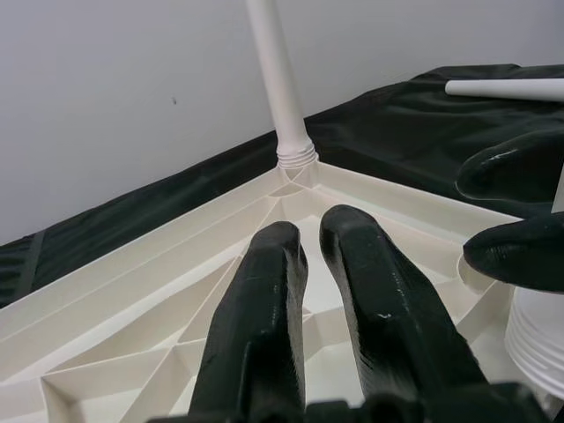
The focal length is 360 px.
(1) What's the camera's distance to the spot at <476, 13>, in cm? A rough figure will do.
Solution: 84 centimeters
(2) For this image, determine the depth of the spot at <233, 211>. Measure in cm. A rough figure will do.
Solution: 39 centimeters
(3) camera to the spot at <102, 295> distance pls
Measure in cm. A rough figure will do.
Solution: 32 centimeters
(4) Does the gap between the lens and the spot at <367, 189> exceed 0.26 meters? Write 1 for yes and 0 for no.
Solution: 1
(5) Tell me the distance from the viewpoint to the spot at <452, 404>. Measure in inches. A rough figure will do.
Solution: 2 inches
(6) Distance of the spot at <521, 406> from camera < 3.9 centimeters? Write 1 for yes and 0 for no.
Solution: 0
